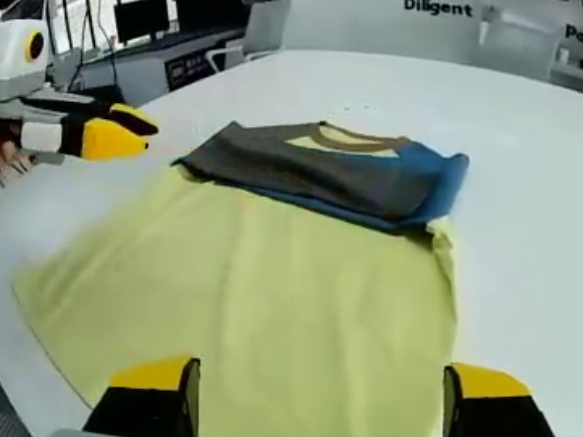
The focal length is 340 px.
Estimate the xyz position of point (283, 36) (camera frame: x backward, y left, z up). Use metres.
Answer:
(-1.962, 0.066, 1.166)

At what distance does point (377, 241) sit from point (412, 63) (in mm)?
804

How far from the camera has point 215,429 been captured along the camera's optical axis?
0.160 metres

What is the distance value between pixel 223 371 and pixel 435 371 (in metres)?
0.127

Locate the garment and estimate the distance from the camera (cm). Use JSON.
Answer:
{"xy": [327, 170], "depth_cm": 35.3}

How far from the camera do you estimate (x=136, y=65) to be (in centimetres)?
202.4

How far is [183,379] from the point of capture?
9.0 centimetres

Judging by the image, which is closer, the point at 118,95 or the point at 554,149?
the point at 554,149

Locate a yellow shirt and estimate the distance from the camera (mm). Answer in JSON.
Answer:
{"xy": [262, 323], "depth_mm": 219}

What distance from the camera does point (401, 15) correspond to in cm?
218.0

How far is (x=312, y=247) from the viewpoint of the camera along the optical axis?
0.904 feet

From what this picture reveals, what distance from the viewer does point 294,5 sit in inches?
95.67

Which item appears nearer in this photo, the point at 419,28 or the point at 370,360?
the point at 370,360

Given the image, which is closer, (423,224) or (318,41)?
(423,224)

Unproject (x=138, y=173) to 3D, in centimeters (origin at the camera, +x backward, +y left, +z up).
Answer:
(-42.0, 20.5, 5.9)

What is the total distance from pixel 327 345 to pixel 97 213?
302 mm

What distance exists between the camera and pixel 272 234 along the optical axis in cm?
29.3

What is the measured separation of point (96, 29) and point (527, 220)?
623.0 cm

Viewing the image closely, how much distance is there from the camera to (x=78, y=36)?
460.0cm
